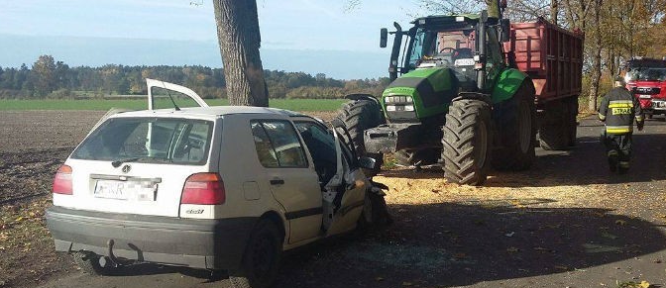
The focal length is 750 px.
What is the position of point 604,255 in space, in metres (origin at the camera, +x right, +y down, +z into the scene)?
(2.70, 1.11, 7.49)

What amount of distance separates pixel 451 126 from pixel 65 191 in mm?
6932

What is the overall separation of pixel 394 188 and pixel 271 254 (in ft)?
19.9

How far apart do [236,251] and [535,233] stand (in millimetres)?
4250

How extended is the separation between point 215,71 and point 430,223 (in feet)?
203

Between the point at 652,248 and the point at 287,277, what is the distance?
3864 millimetres

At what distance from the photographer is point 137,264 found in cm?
696

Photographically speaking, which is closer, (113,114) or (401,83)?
(113,114)

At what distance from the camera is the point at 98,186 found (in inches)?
232

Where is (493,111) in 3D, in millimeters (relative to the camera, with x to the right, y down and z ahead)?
(2781, -568, 13075)

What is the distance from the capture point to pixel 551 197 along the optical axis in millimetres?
11242

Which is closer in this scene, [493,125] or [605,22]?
[493,125]

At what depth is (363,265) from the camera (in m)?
7.05

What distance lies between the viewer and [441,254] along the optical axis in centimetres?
751

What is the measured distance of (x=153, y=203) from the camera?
568cm

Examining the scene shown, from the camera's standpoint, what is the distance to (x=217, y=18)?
38.4 ft

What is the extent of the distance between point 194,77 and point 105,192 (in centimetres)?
6331

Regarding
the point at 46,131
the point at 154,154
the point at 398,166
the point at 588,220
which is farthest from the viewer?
the point at 46,131

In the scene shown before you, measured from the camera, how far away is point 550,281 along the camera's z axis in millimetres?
6532

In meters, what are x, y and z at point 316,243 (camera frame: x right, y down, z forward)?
(-0.15, 0.94, 7.10)

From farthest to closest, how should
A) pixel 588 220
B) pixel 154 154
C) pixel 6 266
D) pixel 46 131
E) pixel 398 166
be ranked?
pixel 46 131 → pixel 398 166 → pixel 588 220 → pixel 6 266 → pixel 154 154

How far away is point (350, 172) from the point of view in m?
7.75

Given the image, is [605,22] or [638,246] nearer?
[638,246]
